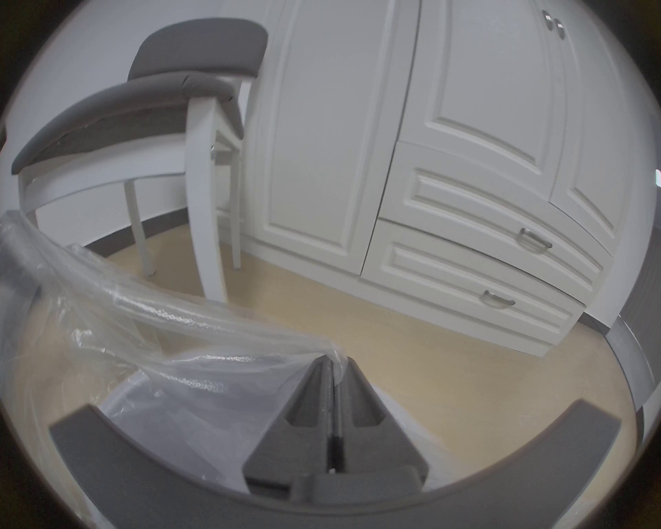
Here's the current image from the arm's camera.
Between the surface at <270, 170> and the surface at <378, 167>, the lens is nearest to the surface at <378, 167>.
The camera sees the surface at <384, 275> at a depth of 48.6 cm.
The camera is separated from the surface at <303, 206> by 49.1 cm.
